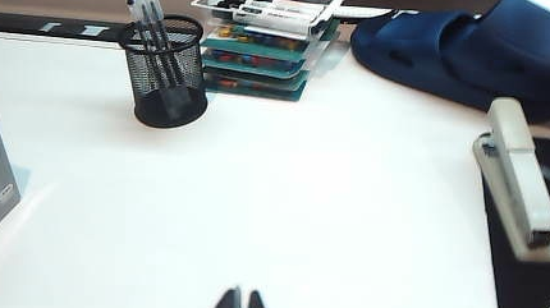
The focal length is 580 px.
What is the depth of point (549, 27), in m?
0.618
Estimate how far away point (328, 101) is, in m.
0.683
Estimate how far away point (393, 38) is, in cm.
71.1
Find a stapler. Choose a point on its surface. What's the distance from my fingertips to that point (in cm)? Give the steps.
Where the fingertips would meet: pixel (242, 304), depth ≈ 9.6 cm
Stapler: pixel (503, 151), depth ≈ 52.4 cm
Forward = object depth - fingertip depth = 52.4 - 9.6 = 42.8 cm
Right of the fingertips ≈ 19.5 cm
Down from the fingertips ≈ 2.8 cm
Distance = √(forward² + right² + down²) = √(42.8² + 19.5² + 2.8²) = 47.1 cm
